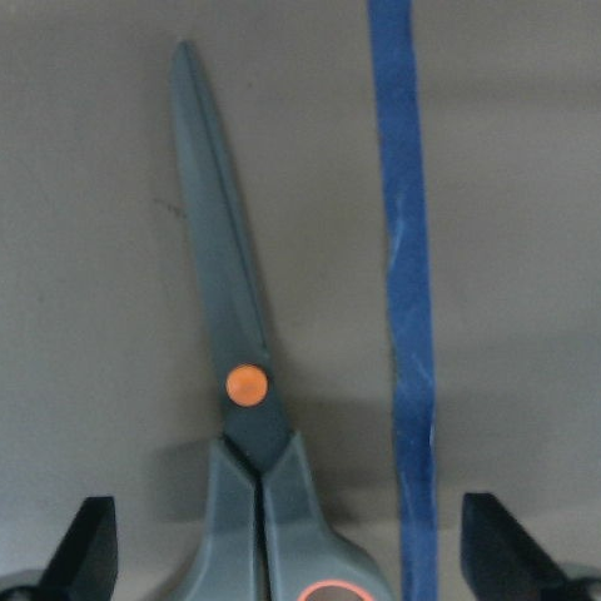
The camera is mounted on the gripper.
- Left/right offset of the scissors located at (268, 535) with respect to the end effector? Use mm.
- Close to 5 millimeters to the left.
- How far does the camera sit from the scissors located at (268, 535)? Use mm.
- Looks like 150 millimeters.
